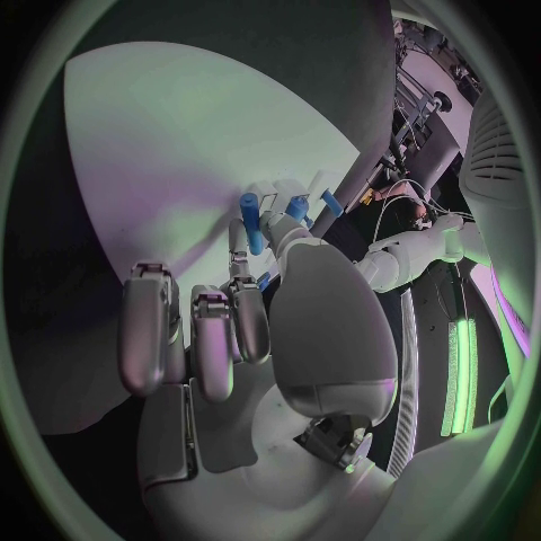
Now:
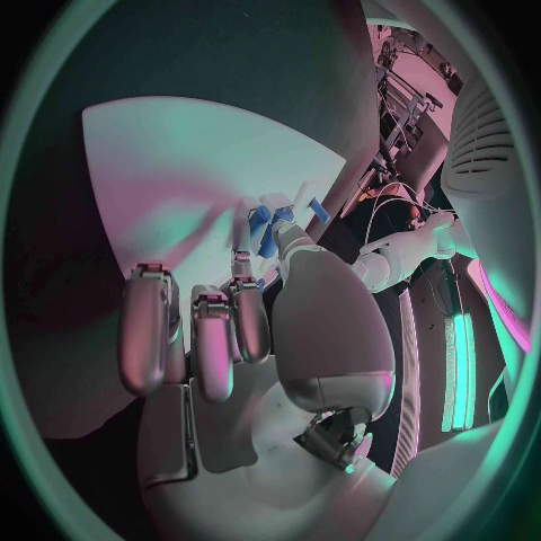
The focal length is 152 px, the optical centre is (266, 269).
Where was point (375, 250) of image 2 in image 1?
[385, 248]
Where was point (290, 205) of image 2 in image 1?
[305, 194]
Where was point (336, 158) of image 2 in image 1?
[351, 148]
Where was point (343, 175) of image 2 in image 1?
[355, 167]
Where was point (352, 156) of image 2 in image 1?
[365, 148]
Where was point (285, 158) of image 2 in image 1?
[303, 141]
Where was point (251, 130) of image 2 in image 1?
[270, 101]
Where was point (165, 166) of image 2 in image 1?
[164, 133]
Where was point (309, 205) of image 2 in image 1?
[321, 196]
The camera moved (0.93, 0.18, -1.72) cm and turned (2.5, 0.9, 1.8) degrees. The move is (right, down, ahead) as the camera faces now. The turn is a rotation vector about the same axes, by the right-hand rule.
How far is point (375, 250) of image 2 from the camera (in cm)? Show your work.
Same point in image 1: (385, 248)
Lens distortion: too large to triangulate
Estimated depth ≈ 36.9 cm
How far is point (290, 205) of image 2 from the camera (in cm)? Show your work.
Same point in image 1: (305, 194)
Lens distortion: too large to triangulate
Estimated depth ≈ 17.3 cm
